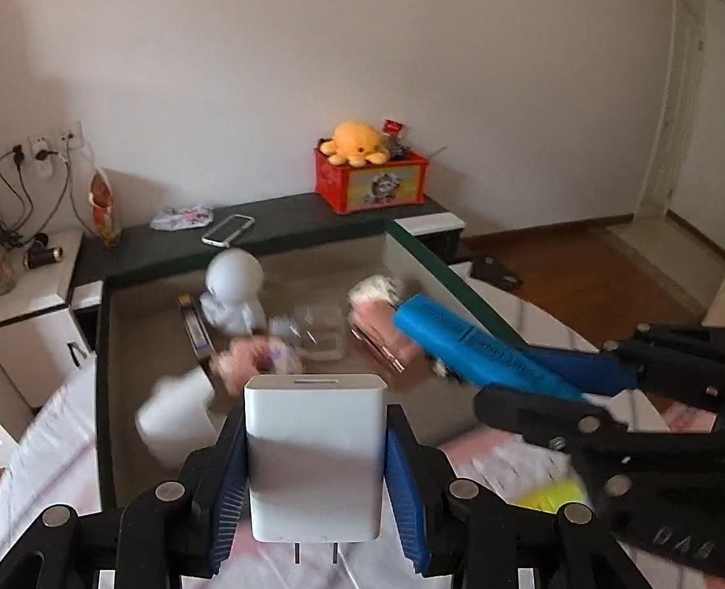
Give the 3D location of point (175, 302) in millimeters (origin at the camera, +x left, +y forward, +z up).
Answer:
(164, 319, -6)

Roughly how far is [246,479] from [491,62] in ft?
5.566

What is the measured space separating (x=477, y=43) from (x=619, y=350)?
155.2 cm

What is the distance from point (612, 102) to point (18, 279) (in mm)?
2885

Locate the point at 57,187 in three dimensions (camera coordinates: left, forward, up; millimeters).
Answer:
(886, 874, 337)

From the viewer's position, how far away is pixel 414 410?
0.272 m

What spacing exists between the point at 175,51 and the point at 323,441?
1.164 meters

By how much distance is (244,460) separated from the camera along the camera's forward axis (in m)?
0.095

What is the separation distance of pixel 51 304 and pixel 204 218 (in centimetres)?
51.9

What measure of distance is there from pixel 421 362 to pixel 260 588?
7.21 inches

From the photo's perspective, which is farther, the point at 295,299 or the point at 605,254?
the point at 605,254

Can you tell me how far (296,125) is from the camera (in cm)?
117.4

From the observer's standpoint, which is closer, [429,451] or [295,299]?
[429,451]

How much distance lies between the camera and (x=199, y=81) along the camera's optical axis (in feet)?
3.105

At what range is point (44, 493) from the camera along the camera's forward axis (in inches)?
6.83

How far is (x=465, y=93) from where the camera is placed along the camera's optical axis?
4.522ft

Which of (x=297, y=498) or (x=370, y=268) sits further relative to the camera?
(x=370, y=268)

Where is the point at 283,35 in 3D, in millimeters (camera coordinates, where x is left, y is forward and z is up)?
(208, 977, 784)

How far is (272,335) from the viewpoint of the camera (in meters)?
0.292

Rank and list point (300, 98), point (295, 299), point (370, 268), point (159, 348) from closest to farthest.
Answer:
point (159, 348), point (295, 299), point (370, 268), point (300, 98)

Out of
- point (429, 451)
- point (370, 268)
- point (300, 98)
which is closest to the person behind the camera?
point (429, 451)

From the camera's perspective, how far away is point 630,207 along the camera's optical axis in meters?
2.573

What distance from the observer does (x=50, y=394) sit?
0.856 m
